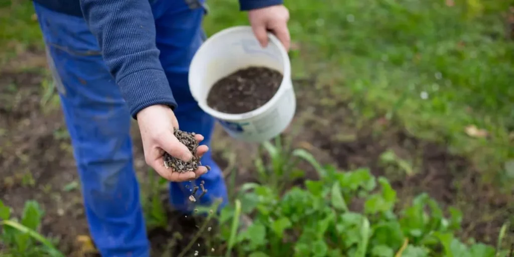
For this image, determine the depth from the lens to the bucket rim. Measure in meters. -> 1.26
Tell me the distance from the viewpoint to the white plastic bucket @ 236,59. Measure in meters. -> 1.43
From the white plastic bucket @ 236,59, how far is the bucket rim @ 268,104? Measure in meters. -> 0.20
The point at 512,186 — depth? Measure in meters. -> 1.62
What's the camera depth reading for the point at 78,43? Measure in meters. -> 1.21
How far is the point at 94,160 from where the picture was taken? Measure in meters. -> 1.29
